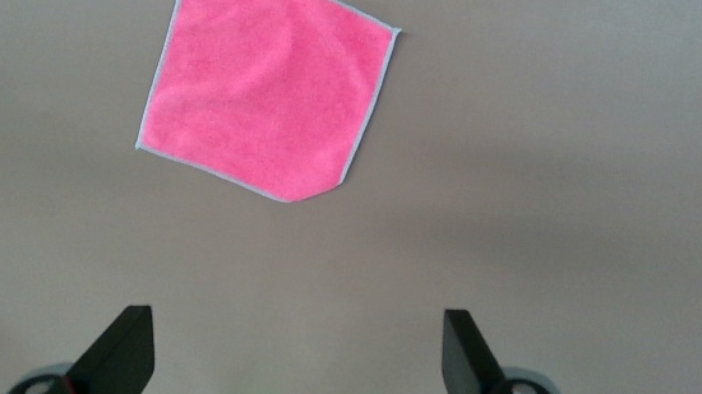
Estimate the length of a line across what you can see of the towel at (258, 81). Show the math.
Physical span: about 23.9 cm
Endpoints: (164, 50), (368, 118)
Apparent span = sqrt((368 - 164)^2 + (118 - 50)^2) = 215 px
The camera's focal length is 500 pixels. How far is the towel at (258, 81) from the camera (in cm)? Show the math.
Depth = focal length * physical span / apparent span = 500 * 23.9 / 215 = 55.6 cm
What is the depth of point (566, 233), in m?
0.59
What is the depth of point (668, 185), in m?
0.57
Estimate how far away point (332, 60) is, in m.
0.54
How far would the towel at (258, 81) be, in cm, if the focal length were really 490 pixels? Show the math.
Depth = focal length * physical span / apparent span = 490 * 23.9 / 215 = 54.5 cm
